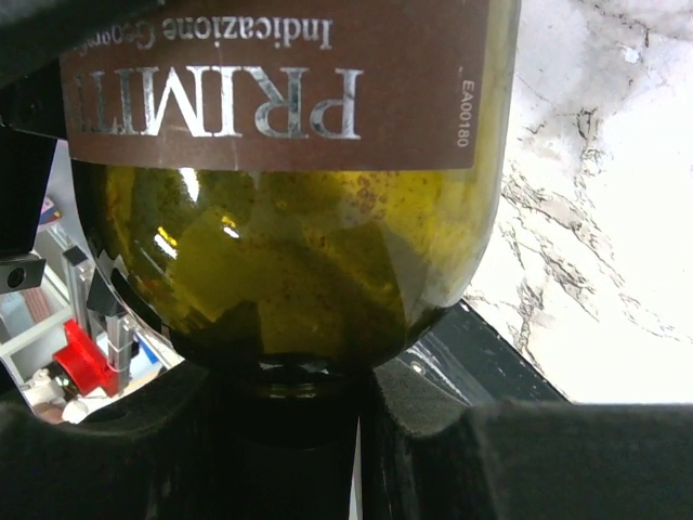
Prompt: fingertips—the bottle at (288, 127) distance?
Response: Roughly 9.1 cm

